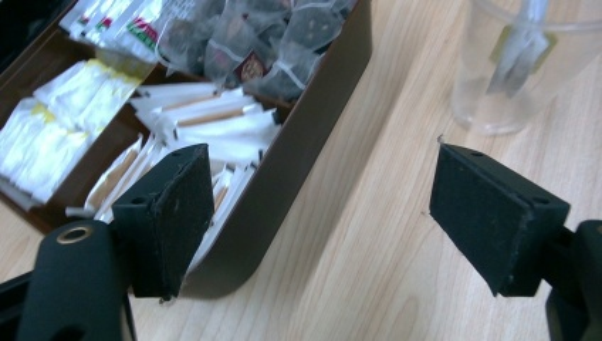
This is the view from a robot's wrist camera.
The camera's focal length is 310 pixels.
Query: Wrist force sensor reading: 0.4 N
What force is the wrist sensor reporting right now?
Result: 0.4 N
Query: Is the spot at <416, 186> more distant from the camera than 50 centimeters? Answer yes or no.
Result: no
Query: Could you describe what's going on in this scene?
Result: Two black gripper fingers reach in over a light wood-patterned surface. On the left is a dark brown box with compartments holding small packets, paper-wrapped sticks and what look like tea bags. At the upper right stands a clear plastic cup with something hanging inside it.
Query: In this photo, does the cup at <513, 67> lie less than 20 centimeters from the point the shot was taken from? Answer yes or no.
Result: yes
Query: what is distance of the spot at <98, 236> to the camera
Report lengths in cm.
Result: 6.6 centimeters
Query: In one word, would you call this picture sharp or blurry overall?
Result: Blurry
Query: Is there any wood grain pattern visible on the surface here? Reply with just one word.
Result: Yes
